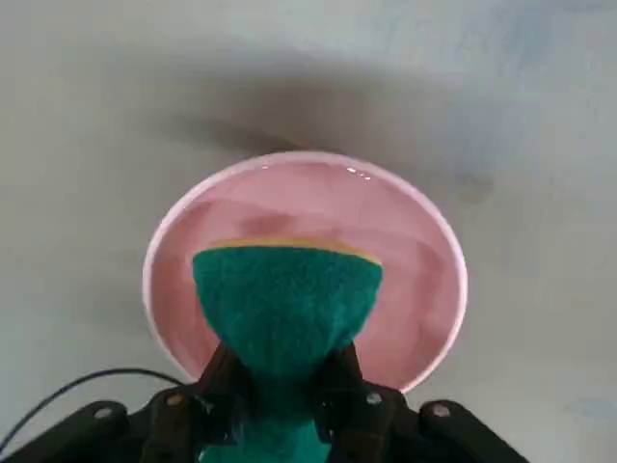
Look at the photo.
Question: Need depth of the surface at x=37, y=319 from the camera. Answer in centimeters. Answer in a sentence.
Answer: The surface at x=37, y=319 appears at a camera distance of 22.8 cm.

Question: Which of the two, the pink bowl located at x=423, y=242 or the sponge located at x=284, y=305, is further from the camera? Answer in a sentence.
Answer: From the camera's viewpoint, the farther of the pink bowl located at x=423, y=242 and the sponge located at x=284, y=305 is the pink bowl.

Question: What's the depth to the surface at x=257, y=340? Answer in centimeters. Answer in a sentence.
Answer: The surface at x=257, y=340 has a depth from the camera of 12.0 cm.

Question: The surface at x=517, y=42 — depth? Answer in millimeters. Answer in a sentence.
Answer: From the lens, the surface at x=517, y=42 is about 161 mm away.

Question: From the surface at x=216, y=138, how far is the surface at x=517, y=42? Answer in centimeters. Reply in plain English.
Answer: Straight-line distance, the surface at x=216, y=138 to the surface at x=517, y=42: 14.2 cm.

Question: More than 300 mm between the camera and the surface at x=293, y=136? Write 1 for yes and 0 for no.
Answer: 0

